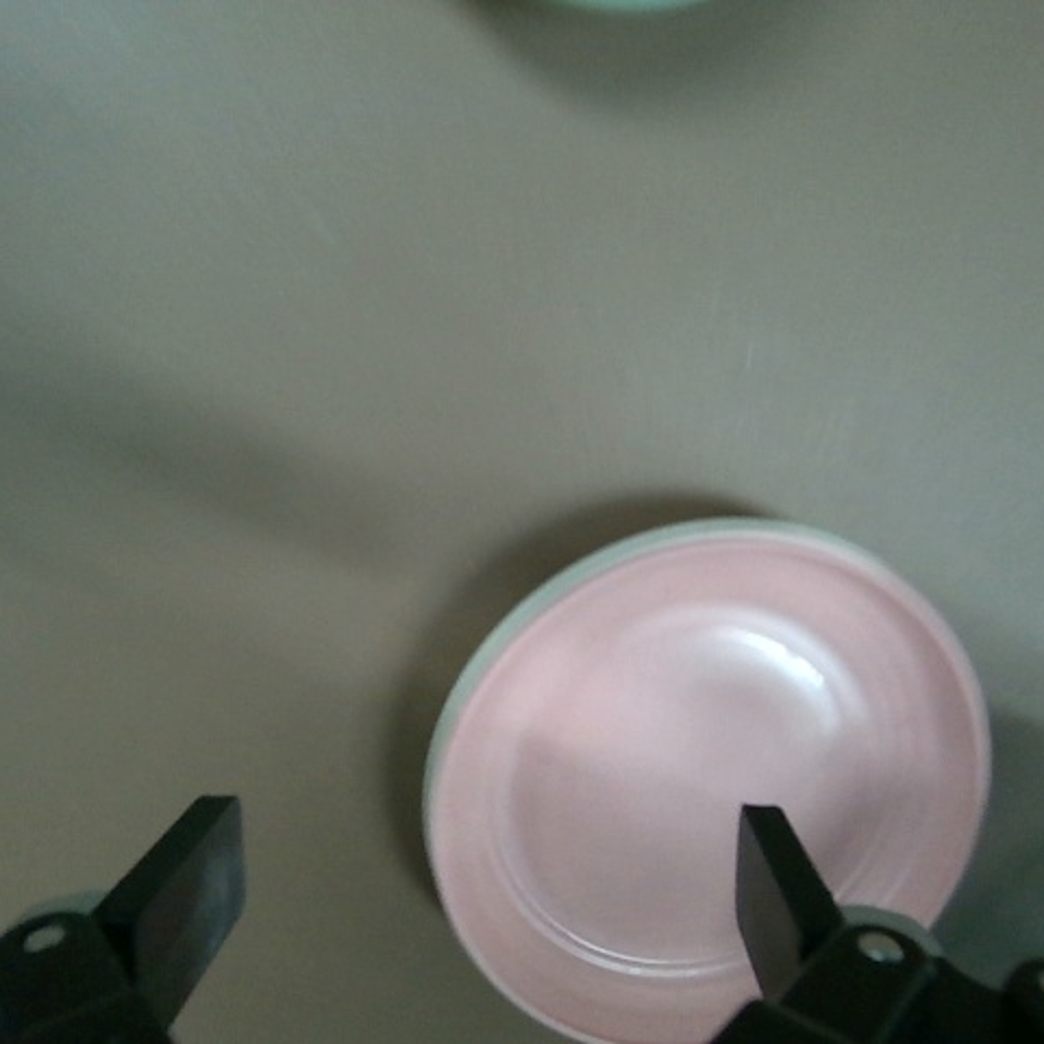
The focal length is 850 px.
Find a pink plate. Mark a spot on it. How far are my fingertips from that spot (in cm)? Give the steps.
Where the fingertips would meet: pixel (491, 850), depth: about 16.4 cm
Pink plate: pixel (707, 668), depth: about 29.7 cm
Ahead = object depth - fingertip depth = 29.7 - 16.4 = 13.3 cm
Right of the fingertips: about 6.8 cm
Down from the fingertips: about -1.4 cm
Total distance = sqrt(ahead^2 + right^2 + down^2) = sqrt(13.3^2 + 6.8^2 + (-1.4)^2) = 15.0 cm
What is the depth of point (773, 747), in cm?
30.7
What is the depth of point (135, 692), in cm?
27.9
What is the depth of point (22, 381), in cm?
24.9
